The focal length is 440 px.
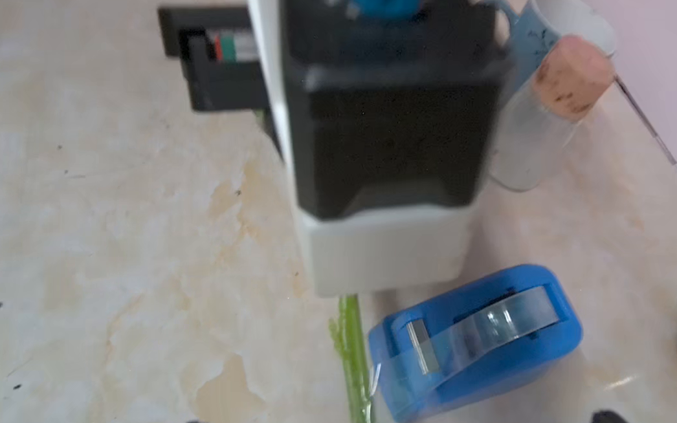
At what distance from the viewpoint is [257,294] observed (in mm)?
265

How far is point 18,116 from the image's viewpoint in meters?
0.293

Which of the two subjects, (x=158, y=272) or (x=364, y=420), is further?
(x=158, y=272)

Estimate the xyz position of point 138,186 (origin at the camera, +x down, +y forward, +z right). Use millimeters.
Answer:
(-15, 286, -119)

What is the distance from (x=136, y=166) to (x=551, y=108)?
0.929 feet

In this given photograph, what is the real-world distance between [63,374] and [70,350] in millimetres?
11

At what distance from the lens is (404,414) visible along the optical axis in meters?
0.234

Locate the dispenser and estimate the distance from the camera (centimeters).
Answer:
(468, 387), 23.0 centimeters

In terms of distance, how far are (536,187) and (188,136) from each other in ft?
0.938

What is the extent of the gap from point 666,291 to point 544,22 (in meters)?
0.239

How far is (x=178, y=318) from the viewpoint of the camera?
249 millimetres

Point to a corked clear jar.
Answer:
[555, 105]

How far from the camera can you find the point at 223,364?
242 mm

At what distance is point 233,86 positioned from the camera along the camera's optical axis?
0.451ft

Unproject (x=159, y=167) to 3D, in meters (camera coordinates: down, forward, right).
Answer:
(-0.027, 0.296, -0.111)

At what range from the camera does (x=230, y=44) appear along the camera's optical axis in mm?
136

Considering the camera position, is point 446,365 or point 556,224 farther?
point 556,224

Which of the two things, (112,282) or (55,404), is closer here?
(55,404)

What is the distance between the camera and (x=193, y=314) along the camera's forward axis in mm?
252
